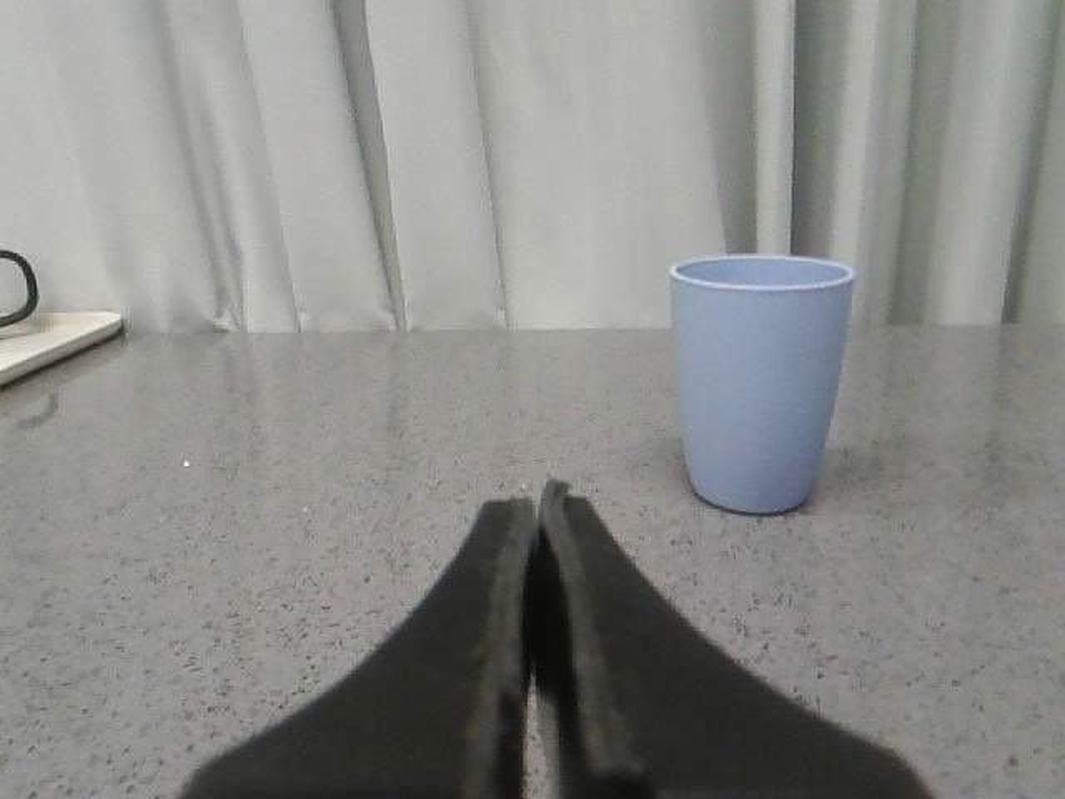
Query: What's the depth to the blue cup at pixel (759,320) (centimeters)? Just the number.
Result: 33.0
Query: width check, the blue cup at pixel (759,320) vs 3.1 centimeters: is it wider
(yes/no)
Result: Yes
